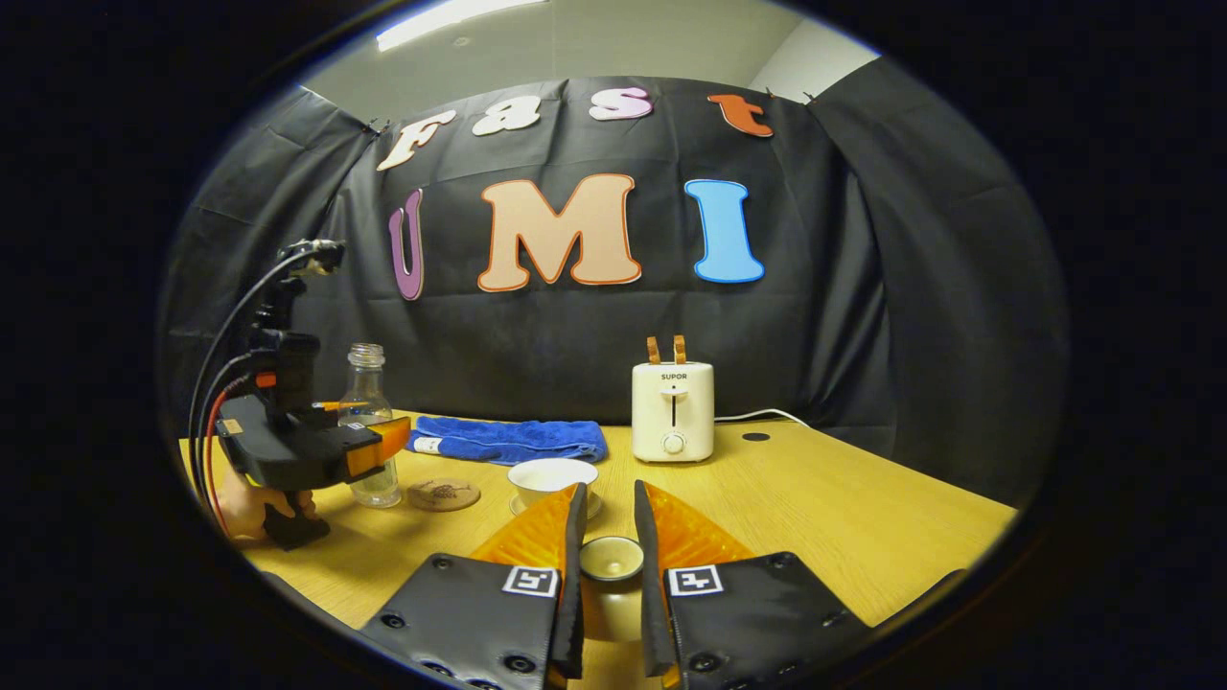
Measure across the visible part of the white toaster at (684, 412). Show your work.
True size ≈ 12.6 cm
Opposite edges: (632, 412), (713, 412)
Size in the image = 713 - 632 = 81 px
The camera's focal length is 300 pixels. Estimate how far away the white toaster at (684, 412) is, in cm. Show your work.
Depth = focal length × true size / size in the image = 300 × 12.6 / 81 = 46.7 cm
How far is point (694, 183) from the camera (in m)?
0.651
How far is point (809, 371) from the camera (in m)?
0.634
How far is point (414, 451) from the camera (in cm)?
44.3
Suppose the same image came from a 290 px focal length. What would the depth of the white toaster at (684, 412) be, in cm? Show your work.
Depth = focal length × true size / size in the image = 290 × 12.6 / 81 = 45.1 cm
